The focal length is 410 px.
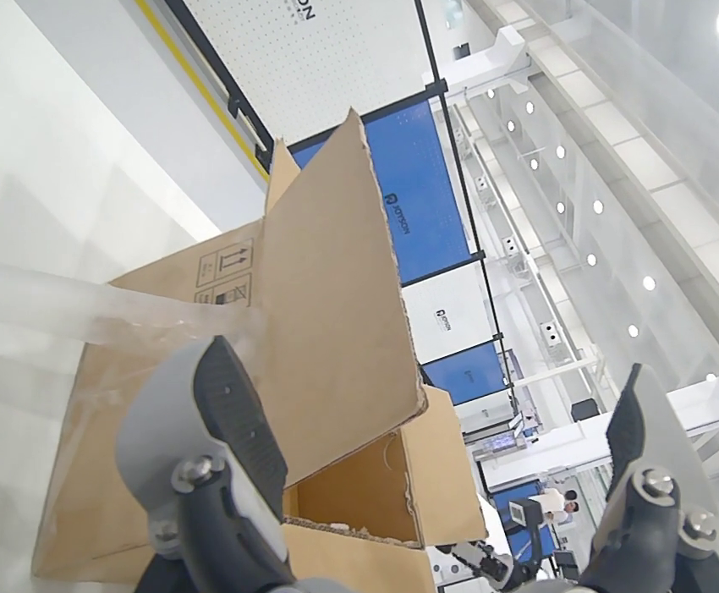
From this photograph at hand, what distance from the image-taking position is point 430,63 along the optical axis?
2.294 meters

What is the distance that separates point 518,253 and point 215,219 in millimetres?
6106

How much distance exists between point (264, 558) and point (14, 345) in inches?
12.43

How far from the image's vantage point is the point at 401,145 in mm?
2651

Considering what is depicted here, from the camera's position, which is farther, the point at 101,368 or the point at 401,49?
the point at 401,49

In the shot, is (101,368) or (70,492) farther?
(101,368)

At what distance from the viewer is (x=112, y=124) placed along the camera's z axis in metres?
0.485

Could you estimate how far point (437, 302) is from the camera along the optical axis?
12.319 ft

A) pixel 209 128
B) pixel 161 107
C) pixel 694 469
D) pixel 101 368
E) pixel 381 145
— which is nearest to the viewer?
pixel 694 469

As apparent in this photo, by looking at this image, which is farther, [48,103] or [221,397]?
[48,103]

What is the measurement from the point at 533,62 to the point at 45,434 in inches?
312.00

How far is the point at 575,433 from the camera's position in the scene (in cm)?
525.5

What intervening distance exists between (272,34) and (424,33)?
2.475 ft

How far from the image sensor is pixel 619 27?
5274 mm

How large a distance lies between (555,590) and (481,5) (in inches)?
359.19

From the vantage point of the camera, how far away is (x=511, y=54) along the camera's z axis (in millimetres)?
6333

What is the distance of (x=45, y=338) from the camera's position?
0.324 m

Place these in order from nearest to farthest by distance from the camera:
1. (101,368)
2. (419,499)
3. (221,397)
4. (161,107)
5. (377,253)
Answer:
(221,397)
(377,253)
(101,368)
(419,499)
(161,107)

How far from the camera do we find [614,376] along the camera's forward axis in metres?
5.851

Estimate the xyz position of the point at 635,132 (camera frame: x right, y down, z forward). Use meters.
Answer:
(3.784, -2.320, 5.245)

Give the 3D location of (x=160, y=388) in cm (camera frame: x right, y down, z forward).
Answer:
(-4.4, 2.1, 9.5)

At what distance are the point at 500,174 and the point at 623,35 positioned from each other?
284.2 cm

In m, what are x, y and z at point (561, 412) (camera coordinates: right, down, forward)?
(3.251, 1.860, 5.964)
